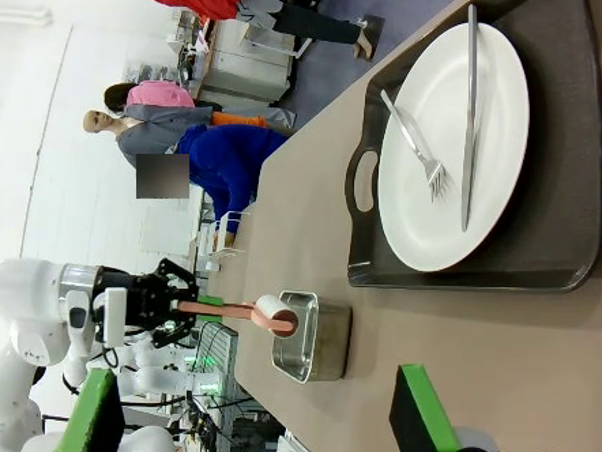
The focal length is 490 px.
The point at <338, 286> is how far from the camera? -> About 73.6 centimetres.
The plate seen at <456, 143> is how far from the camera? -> About 48.2 centimetres.
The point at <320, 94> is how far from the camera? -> About 372.9 centimetres.
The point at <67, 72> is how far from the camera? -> About 406.5 centimetres.
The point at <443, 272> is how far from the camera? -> About 49.2 centimetres.
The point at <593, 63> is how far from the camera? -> About 31.7 centimetres.
